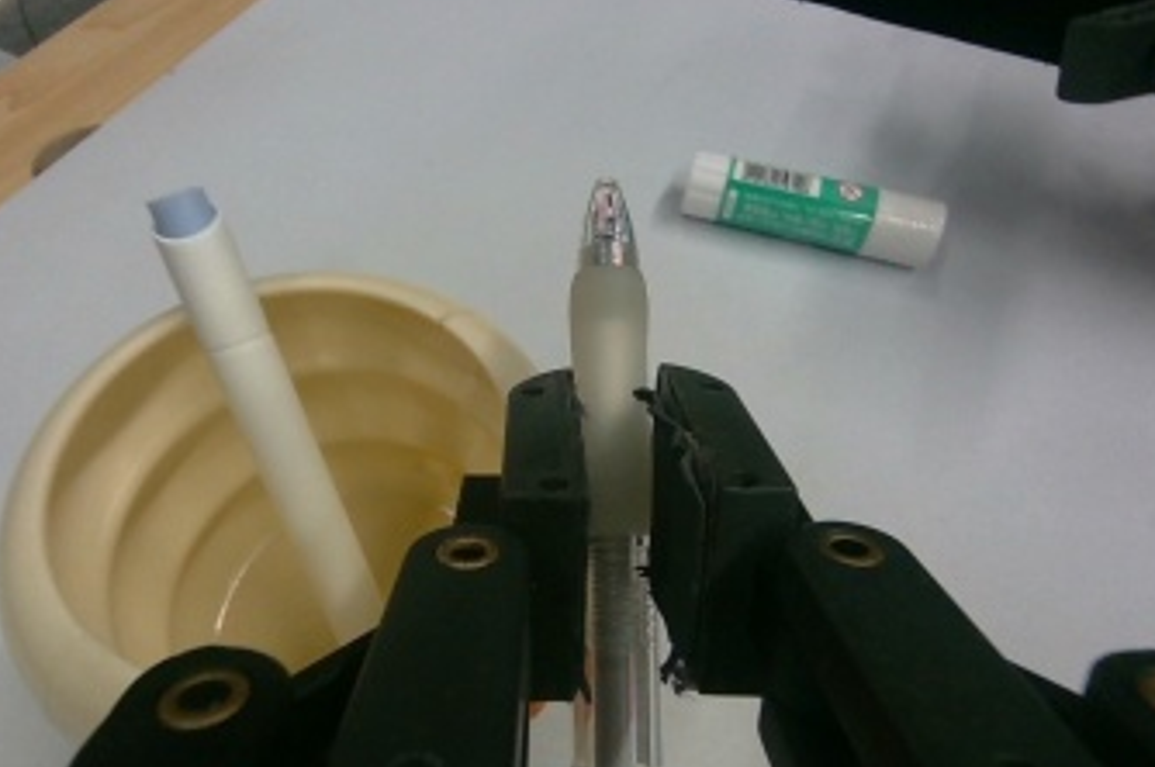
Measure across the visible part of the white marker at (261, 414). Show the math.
True span ~ 1.2 cm
Edge pixels: (240, 424), (300, 397)
Span in pixels = sqrt((300 - 240)**2 + (424 - 397)**2) = 66 px
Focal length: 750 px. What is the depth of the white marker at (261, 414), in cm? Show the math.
Distance = focal length * true span / span in pixels = 750 * 1.2 / 66 = 13.6 cm
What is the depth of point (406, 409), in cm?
18.9
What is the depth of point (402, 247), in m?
0.29
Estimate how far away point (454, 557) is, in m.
0.07
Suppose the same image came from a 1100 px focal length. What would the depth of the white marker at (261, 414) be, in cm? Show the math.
Distance = focal length * true span / span in pixels = 1100 * 1.2 / 66 = 20.0 cm
